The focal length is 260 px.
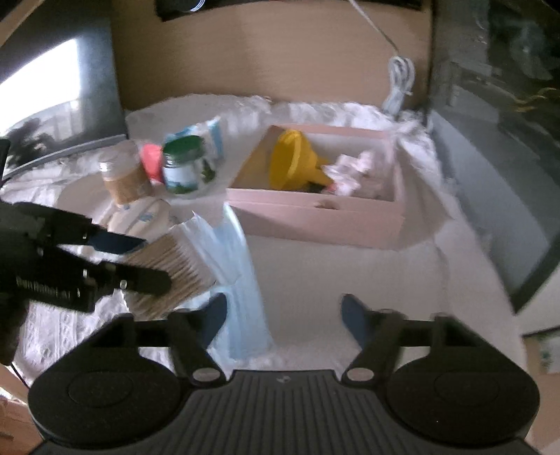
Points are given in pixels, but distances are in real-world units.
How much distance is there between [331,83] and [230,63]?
0.649ft

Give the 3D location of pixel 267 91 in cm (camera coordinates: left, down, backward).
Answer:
(2.7, -28.2, -45.5)

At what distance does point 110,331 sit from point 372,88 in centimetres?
51.5

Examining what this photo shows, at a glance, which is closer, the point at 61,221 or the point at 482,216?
the point at 61,221

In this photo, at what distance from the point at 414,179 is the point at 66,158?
728mm

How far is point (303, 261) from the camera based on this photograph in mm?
287

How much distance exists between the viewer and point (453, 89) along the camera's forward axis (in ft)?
0.884

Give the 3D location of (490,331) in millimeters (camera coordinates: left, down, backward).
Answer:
(-188, 85, -167)

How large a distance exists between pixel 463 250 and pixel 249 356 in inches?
9.45

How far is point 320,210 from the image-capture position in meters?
0.269

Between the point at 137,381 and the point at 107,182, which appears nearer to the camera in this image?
the point at 137,381

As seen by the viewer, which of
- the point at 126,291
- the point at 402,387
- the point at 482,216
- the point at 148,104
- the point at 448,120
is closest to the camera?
the point at 402,387

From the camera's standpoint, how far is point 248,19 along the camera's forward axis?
0.352 m

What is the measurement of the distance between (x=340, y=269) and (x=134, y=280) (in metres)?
0.203

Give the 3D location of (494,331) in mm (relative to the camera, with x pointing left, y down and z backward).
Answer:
(-191, 85, -164)

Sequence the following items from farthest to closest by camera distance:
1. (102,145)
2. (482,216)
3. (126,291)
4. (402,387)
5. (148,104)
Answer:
(148,104)
(102,145)
(482,216)
(126,291)
(402,387)

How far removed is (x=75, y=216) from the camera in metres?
0.172

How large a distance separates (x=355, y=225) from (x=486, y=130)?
0.192 meters

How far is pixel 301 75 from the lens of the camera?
423mm

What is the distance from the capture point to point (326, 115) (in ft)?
1.484

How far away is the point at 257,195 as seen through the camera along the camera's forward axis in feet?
0.911

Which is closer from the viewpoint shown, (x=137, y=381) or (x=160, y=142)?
(x=137, y=381)

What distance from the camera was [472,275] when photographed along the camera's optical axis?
210 millimetres
